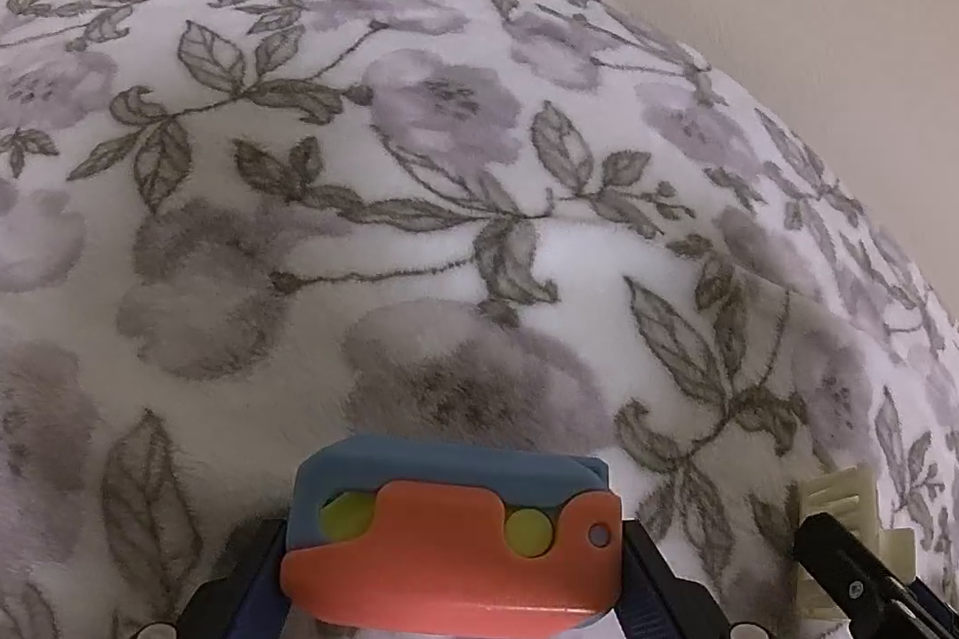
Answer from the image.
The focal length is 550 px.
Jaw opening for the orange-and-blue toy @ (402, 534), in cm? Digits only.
4.1
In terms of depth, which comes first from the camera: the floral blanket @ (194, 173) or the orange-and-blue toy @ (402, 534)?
orange-and-blue toy
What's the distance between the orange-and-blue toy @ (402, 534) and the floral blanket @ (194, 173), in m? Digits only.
0.133
